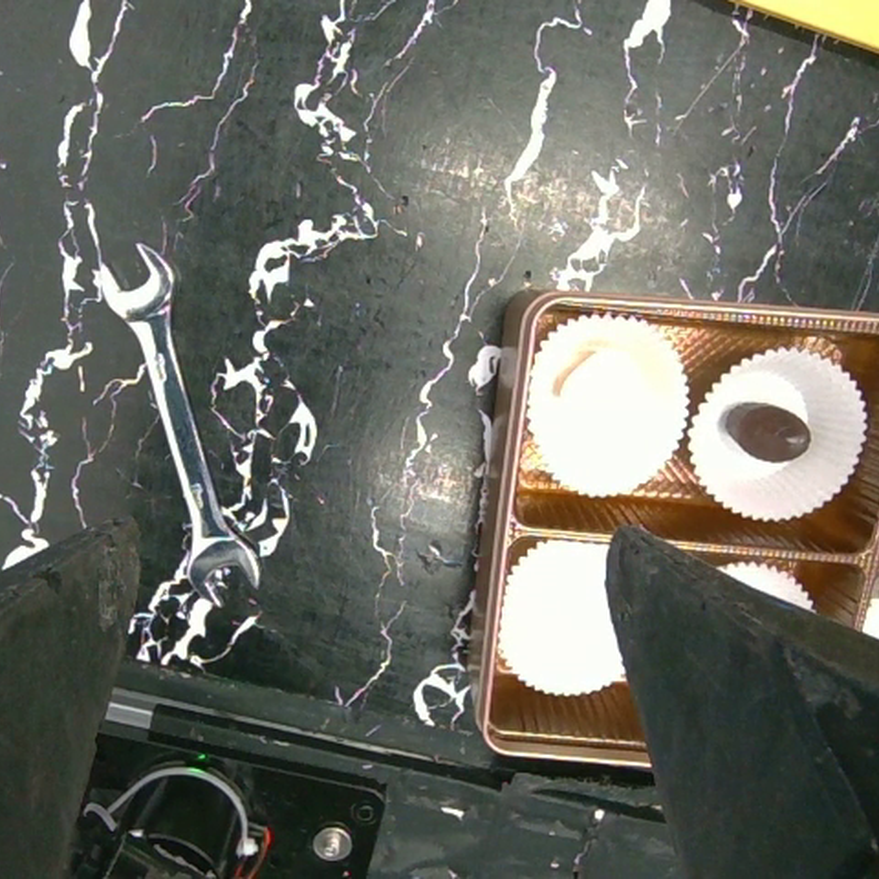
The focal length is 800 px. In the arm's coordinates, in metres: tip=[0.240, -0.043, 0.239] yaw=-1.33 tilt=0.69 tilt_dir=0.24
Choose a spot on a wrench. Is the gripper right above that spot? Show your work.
Wrench: pixel (178, 431)
Where the gripper would land: (376, 393)
Offset right in the picture ≈ -0.094 m
Offset up in the picture ≈ -0.018 m
Picture right, in the arm's axes = (cos(yaw), sin(yaw)) = (cos(-1.33), sin(-1.33)) = (0.238, -0.971)
Picture up, in the arm's axes = (-sin(yaw), cos(yaw)) = (0.971, 0.238)
Move = offset right * picture right + offset up * picture up = -0.094 * (0.238, -0.971) + (-0.018) * (0.971, 0.238) = (-0.040, 0.087) m
Target = tip + move = (0.240, -0.043) + (-0.040, 0.087) = (0.200, 0.044) m
Length of the move = sqrt((-0.040)^2 + 0.087^2) = 0.096 m
Lined up (within 0.02 m)? 0.096 >= 0.02, so no
